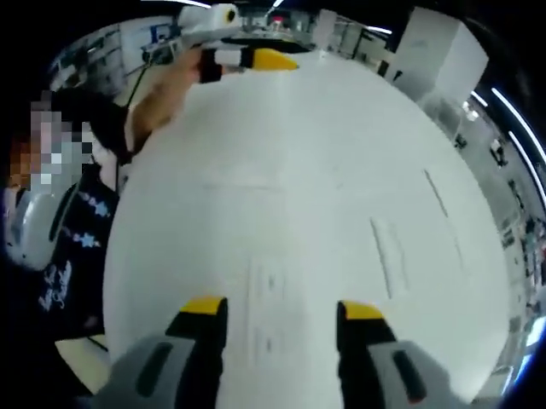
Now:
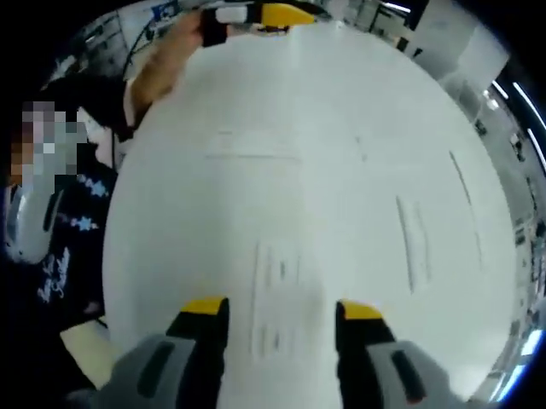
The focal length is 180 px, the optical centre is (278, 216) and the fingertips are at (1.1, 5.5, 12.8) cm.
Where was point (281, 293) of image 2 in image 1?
[271, 303]
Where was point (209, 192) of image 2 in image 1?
[204, 217]
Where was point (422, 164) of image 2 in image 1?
[397, 186]
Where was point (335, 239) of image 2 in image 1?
[316, 257]
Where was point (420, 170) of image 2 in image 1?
[394, 192]
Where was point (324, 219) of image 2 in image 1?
[305, 239]
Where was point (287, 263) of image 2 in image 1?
[275, 277]
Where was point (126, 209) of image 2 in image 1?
[127, 229]
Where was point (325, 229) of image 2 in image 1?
[307, 248]
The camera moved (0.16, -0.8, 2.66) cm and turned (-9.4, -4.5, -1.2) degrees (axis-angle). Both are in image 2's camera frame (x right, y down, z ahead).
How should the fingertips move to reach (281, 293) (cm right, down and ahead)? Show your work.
Same point in image 1: (271, 303)
Lens distortion: too large to triangulate
Depth ≈ 13.1 cm
Right of the camera ≈ 0.2 cm
Down from the camera ≈ 6.0 cm
Offset = (right, down, depth) - fingertips = (0.2, 6.0, 13.1) - (1.1, 5.5, 12.8) = (-0.9, 0.5, 0.3) cm
Between the fingers? yes
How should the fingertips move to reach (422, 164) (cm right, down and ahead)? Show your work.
Same point in image 1: (397, 186)
Lens distortion: too large to triangulate
Depth ≈ 19.3 cm
Right of the camera ≈ 21.2 cm
Down from the camera ≈ -7.6 cm
Offset = (right, down, depth) - fingertips = (21.2, -7.6, 19.3) - (1.1, 5.5, 12.8) = (20.1, -13.1, 6.5) cm
Between the fingers? no
